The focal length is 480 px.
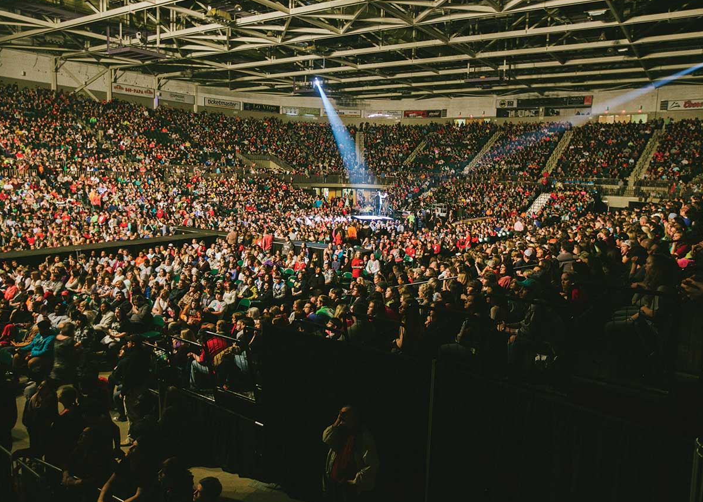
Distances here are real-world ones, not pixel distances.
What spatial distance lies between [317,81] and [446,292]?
1042 inches

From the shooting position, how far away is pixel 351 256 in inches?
531

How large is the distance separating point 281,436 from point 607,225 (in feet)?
38.7

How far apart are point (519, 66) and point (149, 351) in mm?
25983

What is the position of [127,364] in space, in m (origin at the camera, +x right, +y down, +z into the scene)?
(-2.48, 1.26, 5.27)

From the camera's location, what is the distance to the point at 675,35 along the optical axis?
61.0 feet

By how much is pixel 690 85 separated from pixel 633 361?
38.6 meters

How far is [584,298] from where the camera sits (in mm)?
4820

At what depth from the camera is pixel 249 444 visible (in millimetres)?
5213

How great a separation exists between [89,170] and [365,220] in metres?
14.2

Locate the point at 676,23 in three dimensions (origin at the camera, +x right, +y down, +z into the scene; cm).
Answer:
(1307, -917, 1960)

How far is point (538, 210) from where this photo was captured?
85.5 ft

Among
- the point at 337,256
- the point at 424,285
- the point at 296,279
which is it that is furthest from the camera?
the point at 337,256

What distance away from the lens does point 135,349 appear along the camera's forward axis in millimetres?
5298

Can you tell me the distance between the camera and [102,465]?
3.84m

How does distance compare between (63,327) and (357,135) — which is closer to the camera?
(63,327)

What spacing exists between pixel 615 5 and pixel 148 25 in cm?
1969

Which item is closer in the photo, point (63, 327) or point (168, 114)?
point (63, 327)

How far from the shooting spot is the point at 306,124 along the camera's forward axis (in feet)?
145

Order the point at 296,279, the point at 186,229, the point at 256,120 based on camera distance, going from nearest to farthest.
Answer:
the point at 296,279, the point at 186,229, the point at 256,120

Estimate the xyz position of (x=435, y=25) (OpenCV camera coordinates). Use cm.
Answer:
(369, -997, 2107)

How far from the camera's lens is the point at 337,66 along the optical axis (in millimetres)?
30366

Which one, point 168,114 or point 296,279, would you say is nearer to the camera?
point 296,279
